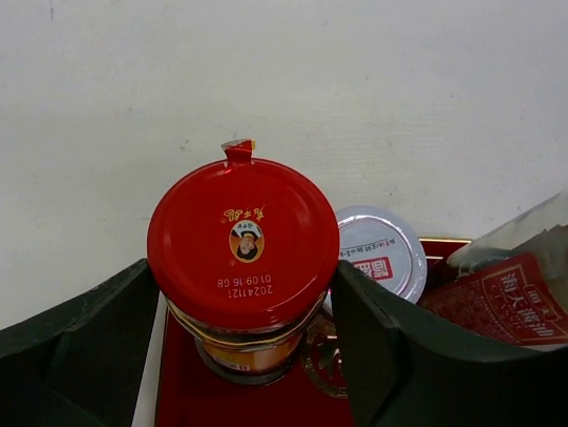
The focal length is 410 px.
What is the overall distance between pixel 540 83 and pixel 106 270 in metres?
0.404

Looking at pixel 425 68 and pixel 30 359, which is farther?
pixel 425 68

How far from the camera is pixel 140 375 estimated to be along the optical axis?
0.404 ft

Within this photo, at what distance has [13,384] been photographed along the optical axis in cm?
5.8

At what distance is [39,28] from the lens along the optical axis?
1.185 feet

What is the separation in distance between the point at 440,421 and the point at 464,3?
44.6cm

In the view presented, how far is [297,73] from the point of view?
36.5 centimetres

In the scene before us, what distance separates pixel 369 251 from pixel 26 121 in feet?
0.982

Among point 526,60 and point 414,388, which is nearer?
point 414,388

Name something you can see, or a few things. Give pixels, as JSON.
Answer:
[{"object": "red-lidded glass sauce jar", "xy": [244, 241]}]

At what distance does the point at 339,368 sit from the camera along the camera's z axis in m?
0.278

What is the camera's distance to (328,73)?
14.49 inches

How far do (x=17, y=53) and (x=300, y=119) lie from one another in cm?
26.0

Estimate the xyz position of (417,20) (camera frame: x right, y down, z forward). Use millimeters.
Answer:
(126, -182, 398)

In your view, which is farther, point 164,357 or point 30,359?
point 164,357

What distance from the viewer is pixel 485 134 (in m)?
0.359

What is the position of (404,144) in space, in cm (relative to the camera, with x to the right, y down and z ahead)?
(10.0, -5.7, 34.9)

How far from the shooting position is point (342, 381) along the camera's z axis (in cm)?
27.7
